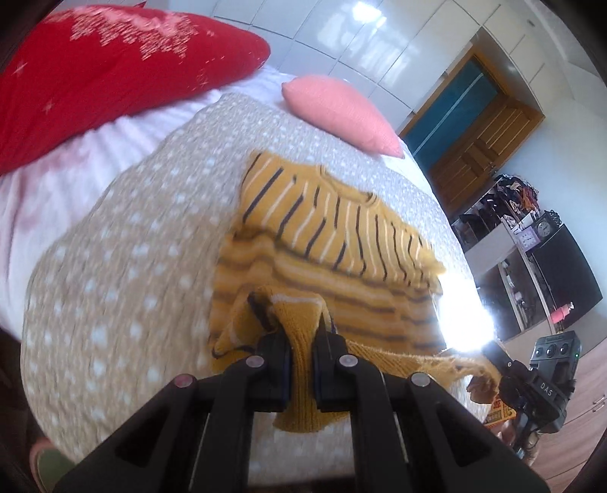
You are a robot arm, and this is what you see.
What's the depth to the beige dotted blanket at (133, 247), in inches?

7.3 inches

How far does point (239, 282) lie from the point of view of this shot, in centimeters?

21.9 centimeters

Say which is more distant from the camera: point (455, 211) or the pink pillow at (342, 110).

Point (455, 211)

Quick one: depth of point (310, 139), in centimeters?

51.0 centimeters

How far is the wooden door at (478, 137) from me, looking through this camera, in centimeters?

208.4 centimeters

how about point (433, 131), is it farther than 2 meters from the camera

Yep

